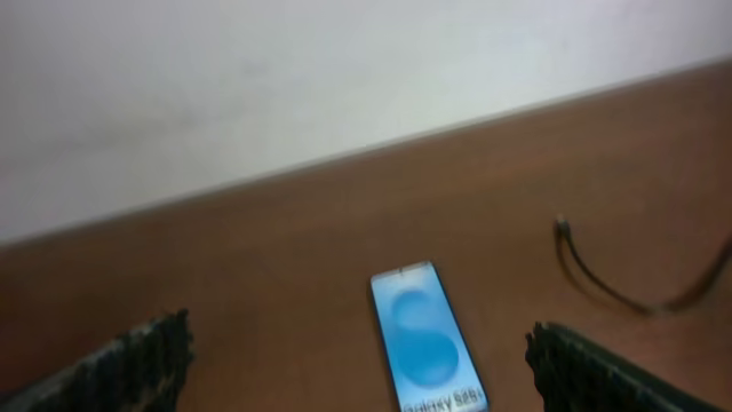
Let me know the depth of pixel column 178, row 243. Measure in mm. Tell me briefly.

The distance from the camera to pixel column 178, row 243 is 530 millimeters.

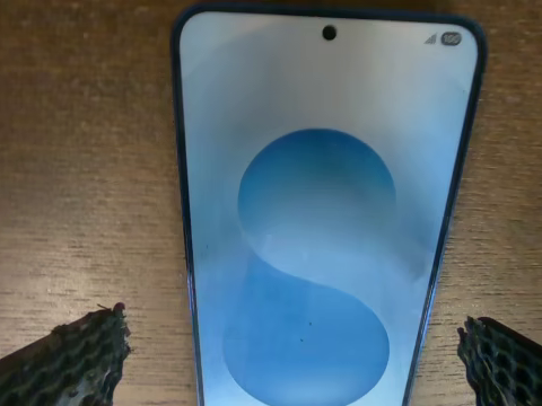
Let me know the depth of pixel column 524, row 18. Measure in mm. Tell me briefly.

The distance from the camera to pixel column 524, row 18 is 89 millimeters.

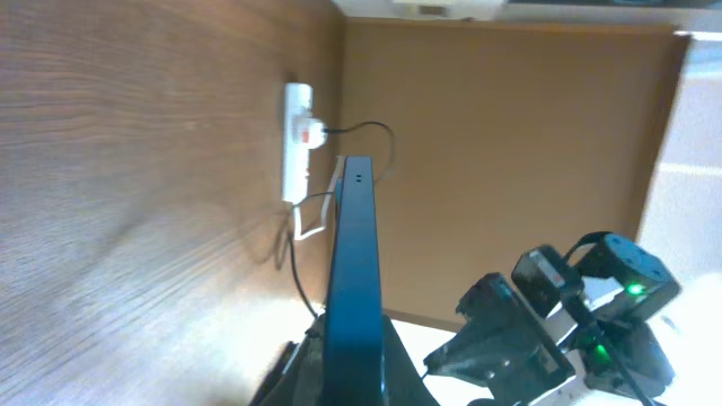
Let me know the depth of pixel column 352, row 131. Measure in mm. Tell me briefly.

The distance from the camera to pixel column 352, row 131 is 1003 millimeters.

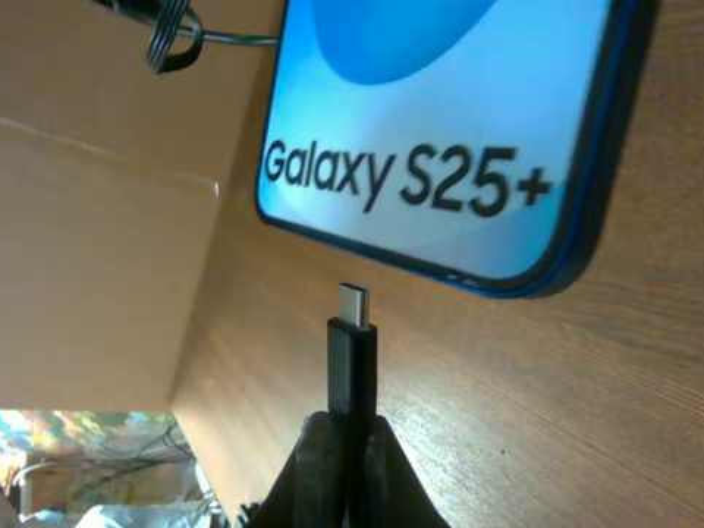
Let me know the depth of pixel column 204, row 141. Measure in mm. Tell me briefly.

The distance from the camera to pixel column 204, row 141 is 751 millimeters.

